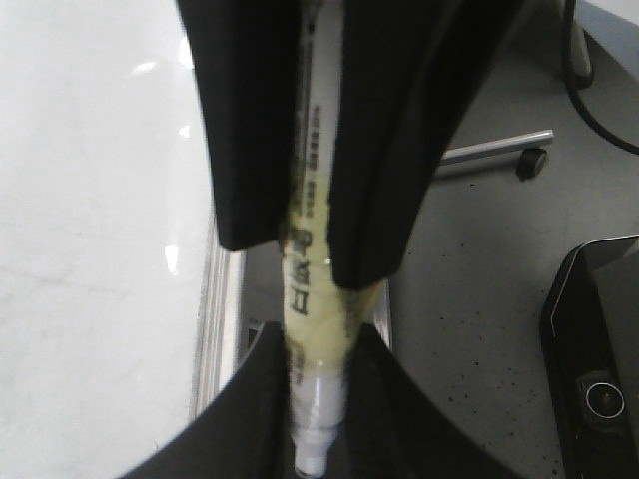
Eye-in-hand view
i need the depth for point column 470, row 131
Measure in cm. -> 116.6
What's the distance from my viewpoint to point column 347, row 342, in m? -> 0.102
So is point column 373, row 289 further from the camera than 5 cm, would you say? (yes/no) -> Yes
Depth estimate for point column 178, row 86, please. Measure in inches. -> 10.6
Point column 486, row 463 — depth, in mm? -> 65
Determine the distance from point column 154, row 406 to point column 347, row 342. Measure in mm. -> 140
